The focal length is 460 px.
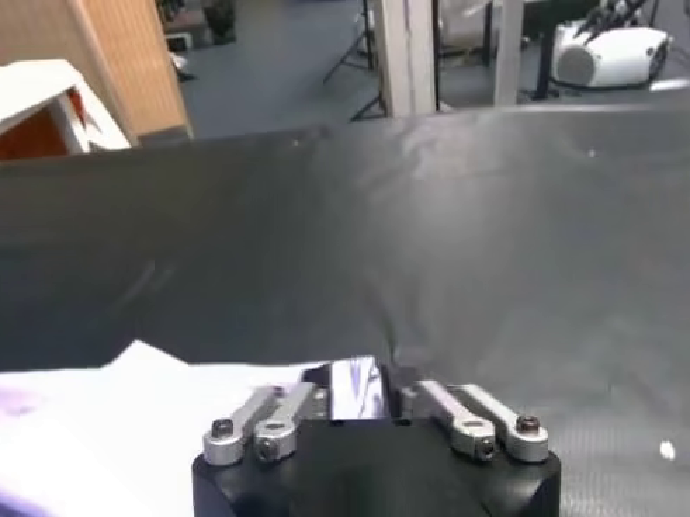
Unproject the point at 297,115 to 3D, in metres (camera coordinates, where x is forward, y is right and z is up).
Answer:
(2.747, -0.286, 0.845)

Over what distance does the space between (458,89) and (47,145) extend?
7.412 feet

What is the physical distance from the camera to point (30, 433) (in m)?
0.23

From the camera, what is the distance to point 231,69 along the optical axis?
12.268 feet

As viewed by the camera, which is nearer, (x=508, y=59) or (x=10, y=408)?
(x=10, y=408)

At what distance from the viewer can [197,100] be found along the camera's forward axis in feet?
10.63

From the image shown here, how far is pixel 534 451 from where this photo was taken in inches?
5.48

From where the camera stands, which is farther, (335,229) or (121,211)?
(121,211)

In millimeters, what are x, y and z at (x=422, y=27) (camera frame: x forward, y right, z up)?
(1091, 181, 543)

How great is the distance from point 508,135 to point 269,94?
2918 millimetres

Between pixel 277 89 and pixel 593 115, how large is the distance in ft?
9.88

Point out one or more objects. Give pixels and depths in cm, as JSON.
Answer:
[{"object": "shirt", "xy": [40, 427], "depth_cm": 23.4}]

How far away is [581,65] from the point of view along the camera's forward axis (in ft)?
7.60

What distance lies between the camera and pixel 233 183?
45.1 centimetres

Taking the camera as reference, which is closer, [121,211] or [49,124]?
[121,211]

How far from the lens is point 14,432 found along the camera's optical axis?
23.2 centimetres

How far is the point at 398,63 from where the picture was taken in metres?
1.14

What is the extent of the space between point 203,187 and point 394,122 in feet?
0.71
